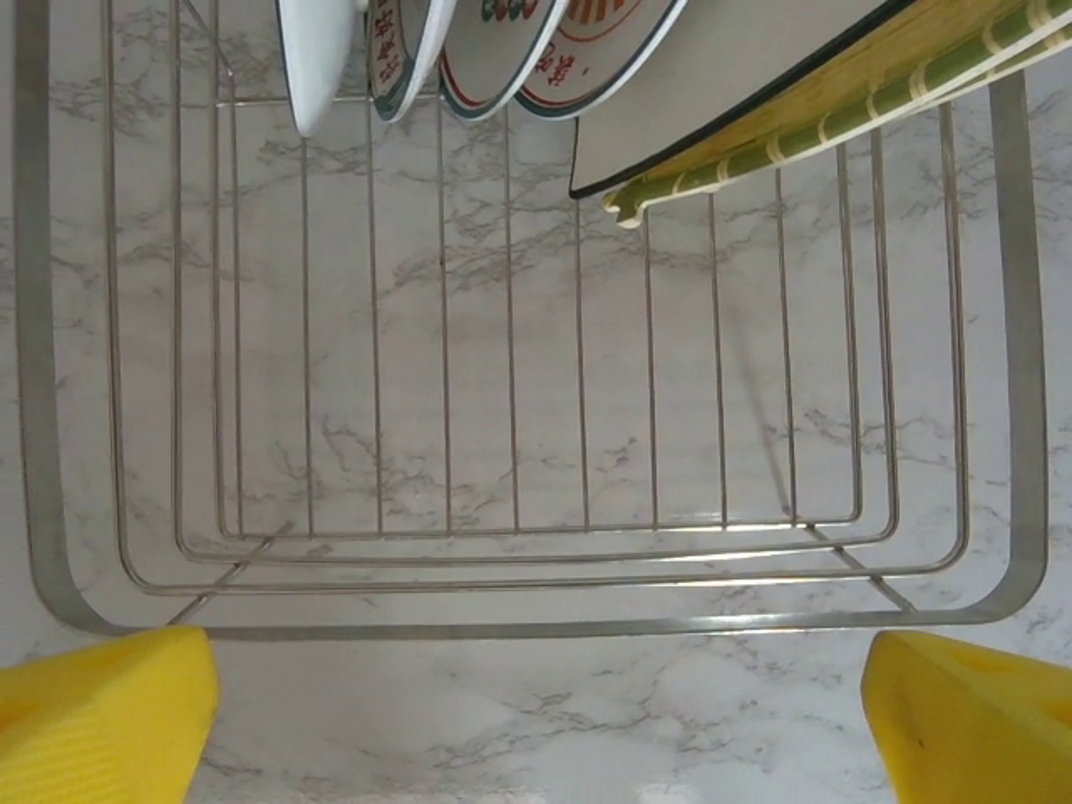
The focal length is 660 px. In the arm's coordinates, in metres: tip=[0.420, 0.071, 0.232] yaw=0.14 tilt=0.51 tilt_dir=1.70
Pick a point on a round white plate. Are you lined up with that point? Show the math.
Round white plate: pixel (496, 41)
Going straight down, the gripper lands at: (539, 519)
Gap right in the picture ≈ -0.017 m
Gap up in the picture ≈ 0.190 m
Picture right, in the arm's axes = (cos(yaw), sin(yaw)) = (cos(0.14), sin(0.14)) = (0.990, 0.140)
Picture up, in the arm's axes = (-sin(yaw), cos(yaw)) = (-0.140, 0.990)
Move = gap right · picture right + gap up · picture up = -0.017 · (0.990, 0.140) + 0.190 · (-0.140, 0.990) = (-0.043, 0.186) m
New position = tip + move = (0.420, 0.071) + (-0.043, 0.186) = (0.377, 0.257) m
Distance to move = √((-0.043)² + 0.186²) = 0.191 m
Lined up (within 0.02 m)? 0.191 ≥ 0.02, so no
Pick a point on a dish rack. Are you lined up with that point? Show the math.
Dish rack: pixel (371, 484)
Going straight down, the gripper lands at: (539, 519)
Gap right in the picture ≈ -0.080 m
Gap up in the picture ≈ 0.015 m
Picture right, in the arm's axes = (cos(yaw), sin(yaw)) = (cos(0.14), sin(0.14)) = (0.990, 0.140)
Picture up, in the arm's axes = (-sin(yaw), cos(yaw)) = (-0.140, 0.990)
Move = gap right · picture right + gap up · picture up = -0.080 · (0.990, 0.140) + 0.015 · (-0.140, 0.990) = (-0.081, 0.004) m
New position = tip + move = (0.420, 0.071) + (-0.081, 0.004) = (0.339, 0.075) m
Distance to move = √((-0.081)² + 0.004²) = 0.081 m
Lined up (within 0.02 m)? 0.081 ≥ 0.02, so no
